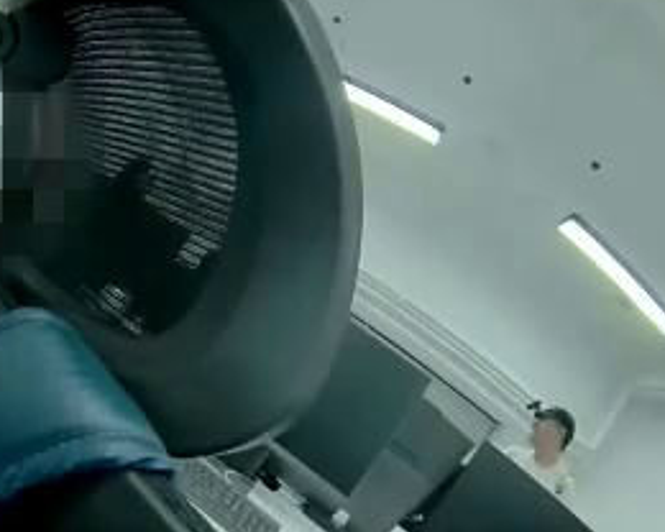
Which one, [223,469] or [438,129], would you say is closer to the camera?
[223,469]

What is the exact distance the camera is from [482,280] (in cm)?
335.6

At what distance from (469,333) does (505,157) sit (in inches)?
53.65

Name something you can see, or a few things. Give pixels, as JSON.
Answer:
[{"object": "backrest", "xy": [200, 172]}]

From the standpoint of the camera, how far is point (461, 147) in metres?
3.207

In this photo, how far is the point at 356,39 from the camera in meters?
2.904

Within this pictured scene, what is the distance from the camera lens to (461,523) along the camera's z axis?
1084mm

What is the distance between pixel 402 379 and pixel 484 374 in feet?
9.081

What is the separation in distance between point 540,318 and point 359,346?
3.033 m

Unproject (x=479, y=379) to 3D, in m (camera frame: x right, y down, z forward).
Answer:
(1.246, 0.871, 3.233)

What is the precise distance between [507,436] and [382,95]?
114.08 inches

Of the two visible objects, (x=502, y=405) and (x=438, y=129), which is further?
(x=502, y=405)

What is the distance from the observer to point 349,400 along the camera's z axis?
0.776 m

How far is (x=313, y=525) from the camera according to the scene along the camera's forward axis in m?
0.800

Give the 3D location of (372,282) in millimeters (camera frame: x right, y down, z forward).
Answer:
(322, 131, 3318)

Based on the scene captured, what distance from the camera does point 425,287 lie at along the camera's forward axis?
333.7 centimetres

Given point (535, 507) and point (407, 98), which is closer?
point (535, 507)

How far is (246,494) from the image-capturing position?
27.62 inches
